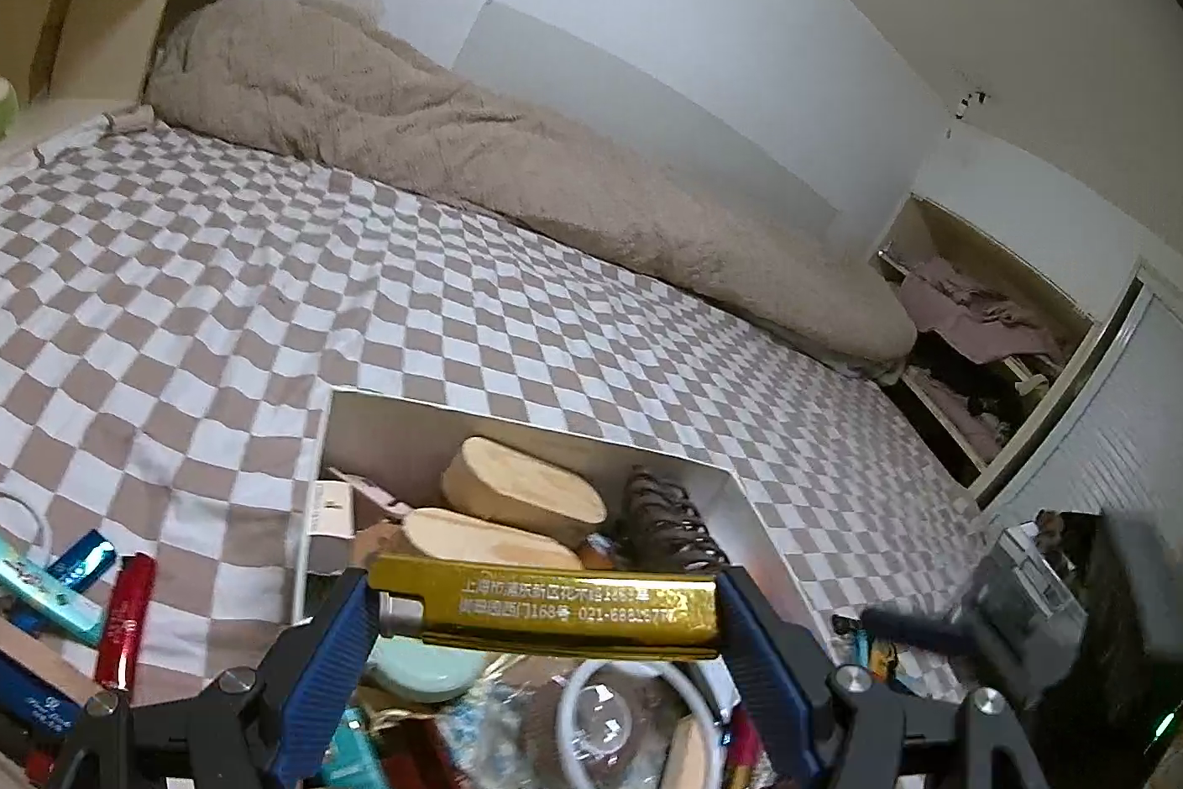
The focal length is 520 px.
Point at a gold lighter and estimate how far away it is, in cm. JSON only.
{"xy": [542, 612], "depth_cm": 10.1}
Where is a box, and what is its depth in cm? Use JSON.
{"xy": [402, 444], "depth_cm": 25.7}
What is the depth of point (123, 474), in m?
0.24
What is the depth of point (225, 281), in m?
0.42
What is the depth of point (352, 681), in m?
0.09
